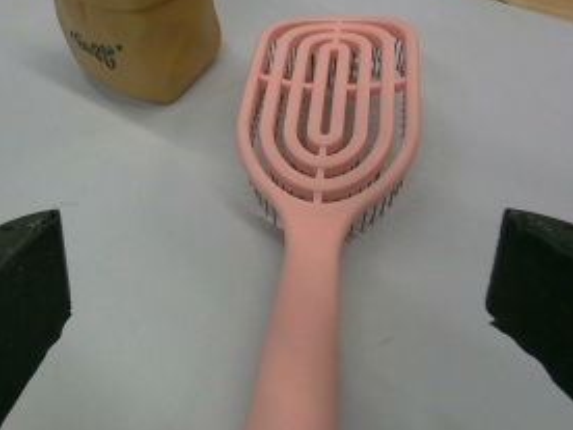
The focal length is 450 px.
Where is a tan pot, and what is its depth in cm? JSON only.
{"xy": [138, 15], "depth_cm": 19.4}
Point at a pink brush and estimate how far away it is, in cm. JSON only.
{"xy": [329, 109], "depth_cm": 19.2}
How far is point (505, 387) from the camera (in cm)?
15.6
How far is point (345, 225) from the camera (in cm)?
16.5
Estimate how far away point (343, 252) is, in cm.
18.8
